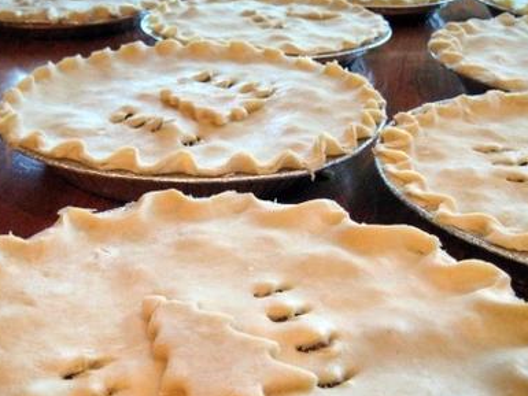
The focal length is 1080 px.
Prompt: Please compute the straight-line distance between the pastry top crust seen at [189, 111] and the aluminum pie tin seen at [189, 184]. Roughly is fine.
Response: about 4 inches

